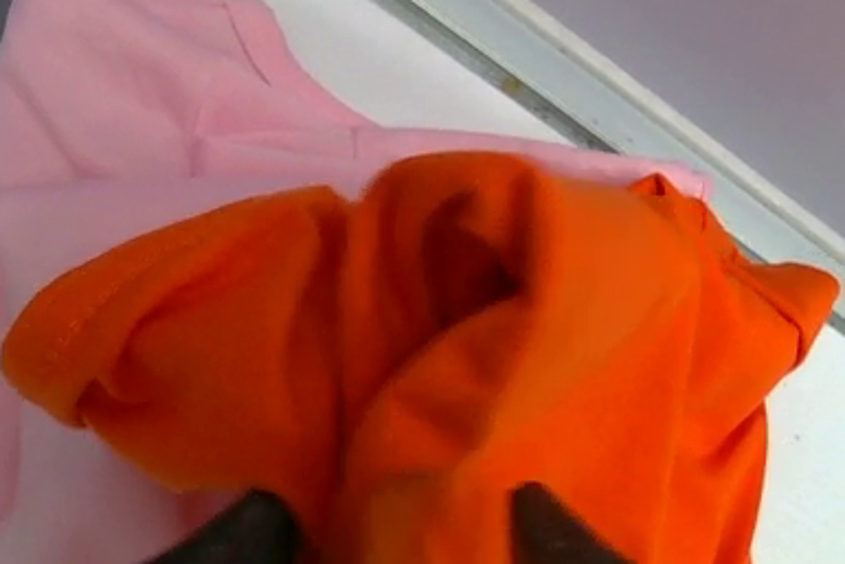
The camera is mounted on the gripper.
**Robot, how far are your fingertips from the orange shirt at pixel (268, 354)?
A) 220 mm
B) 34 mm
C) 63 mm
D) 118 mm**
B

